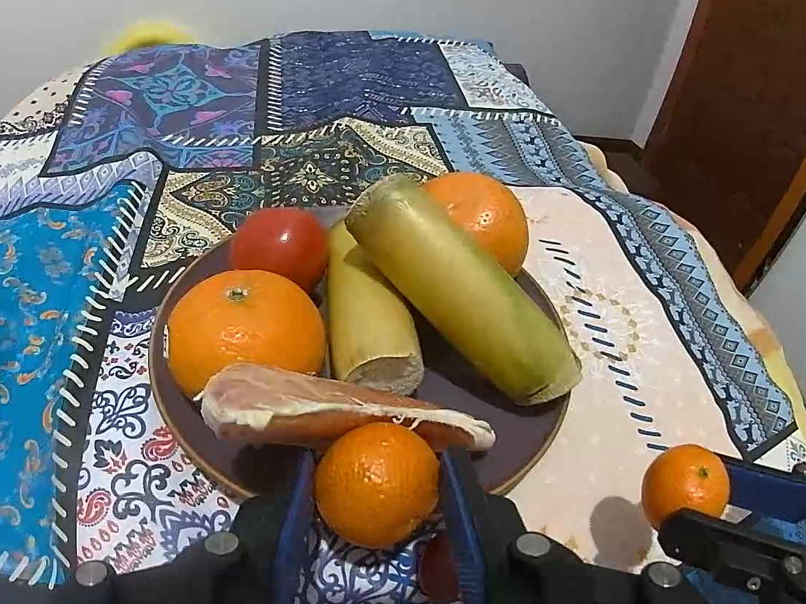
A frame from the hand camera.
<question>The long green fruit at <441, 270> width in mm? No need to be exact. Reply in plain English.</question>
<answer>About 36 mm.</answer>
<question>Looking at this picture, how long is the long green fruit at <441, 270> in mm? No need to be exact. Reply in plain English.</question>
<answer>It comes to about 113 mm.</answer>
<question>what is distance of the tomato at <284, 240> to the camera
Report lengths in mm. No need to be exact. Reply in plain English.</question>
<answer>Approximately 195 mm.</answer>
